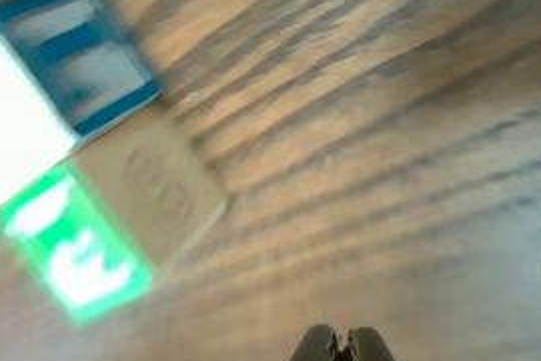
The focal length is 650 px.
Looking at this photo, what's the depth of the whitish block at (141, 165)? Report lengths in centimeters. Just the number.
13.5
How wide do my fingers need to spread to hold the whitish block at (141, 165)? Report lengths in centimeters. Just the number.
2.9
